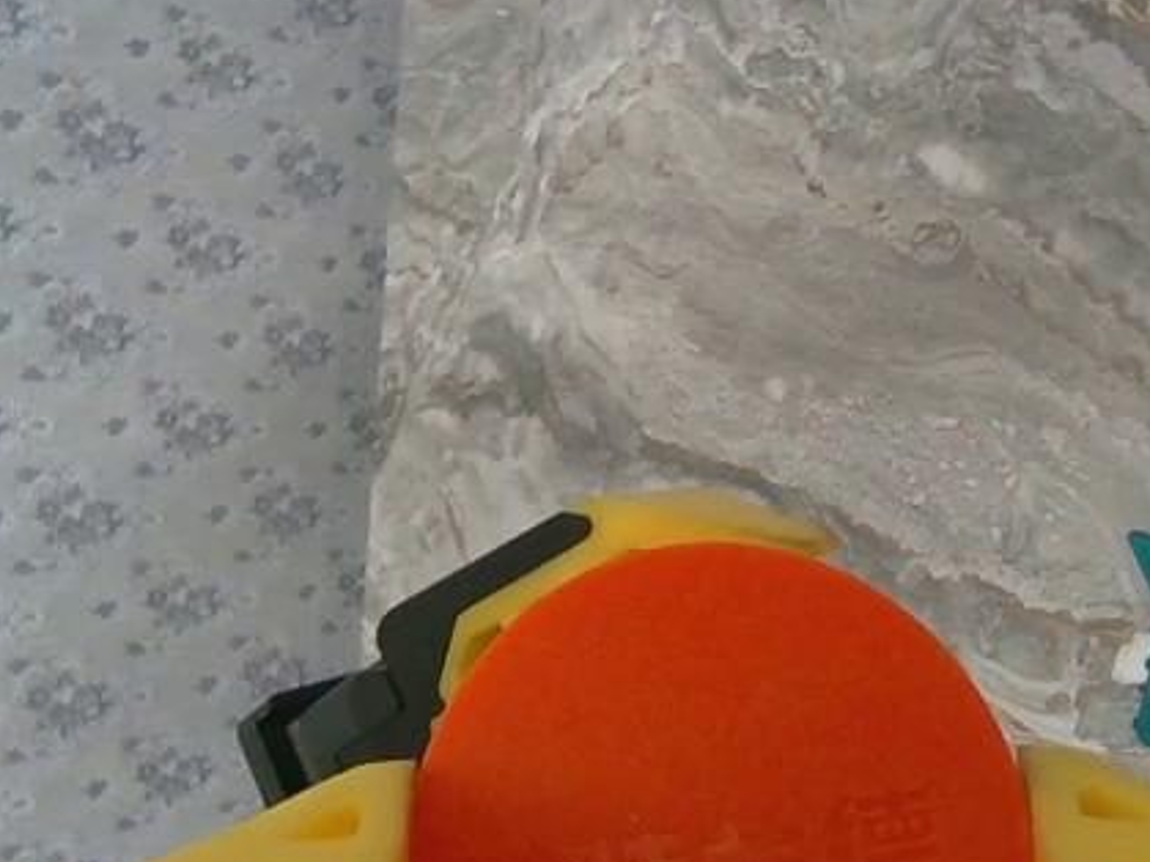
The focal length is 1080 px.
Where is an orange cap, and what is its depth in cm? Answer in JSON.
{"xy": [723, 835], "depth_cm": 8.0}
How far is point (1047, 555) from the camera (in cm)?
35.2
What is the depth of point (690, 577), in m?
0.085
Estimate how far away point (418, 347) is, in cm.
66.6
